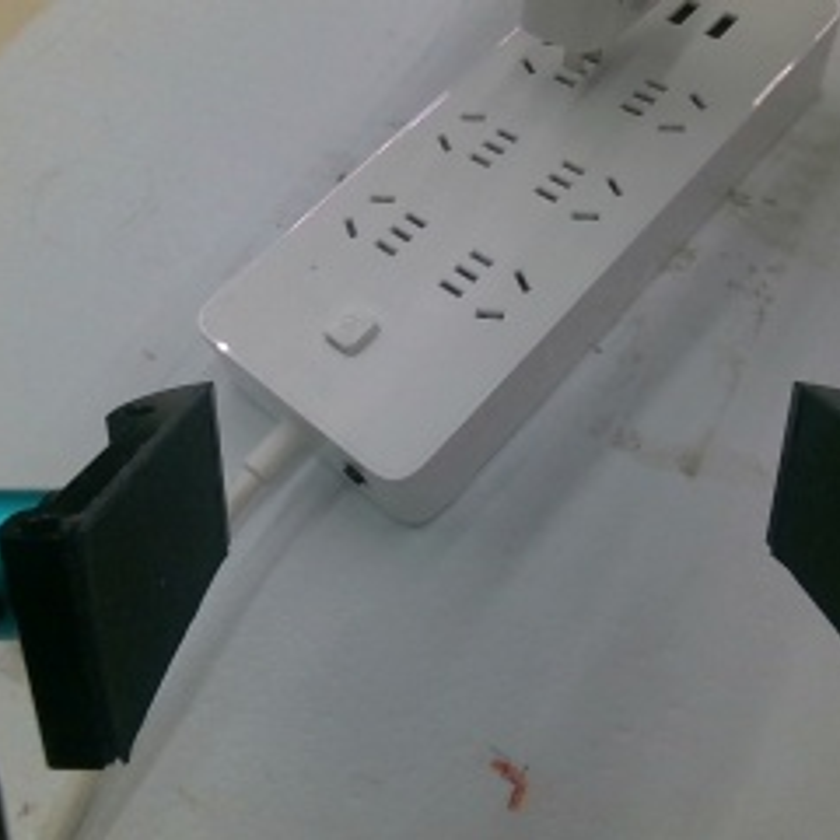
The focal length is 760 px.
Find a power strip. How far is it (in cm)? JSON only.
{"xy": [400, 327], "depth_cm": 20.5}
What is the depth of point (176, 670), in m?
0.20
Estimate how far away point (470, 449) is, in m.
0.20
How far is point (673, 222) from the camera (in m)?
0.22
